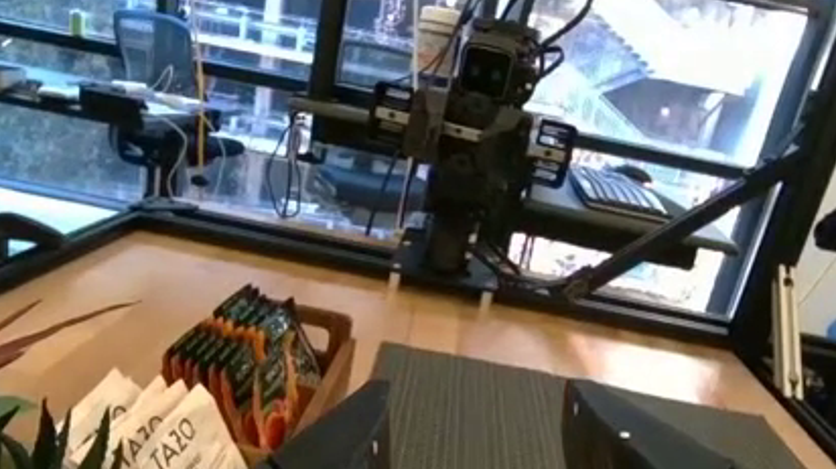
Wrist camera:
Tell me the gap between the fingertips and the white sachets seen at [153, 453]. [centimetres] 21
